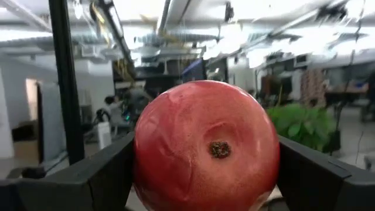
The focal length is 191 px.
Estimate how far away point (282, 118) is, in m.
0.525
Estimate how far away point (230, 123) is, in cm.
8.0
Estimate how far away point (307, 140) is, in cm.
48.8
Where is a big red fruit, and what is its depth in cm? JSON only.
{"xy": [206, 146], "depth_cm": 7.8}
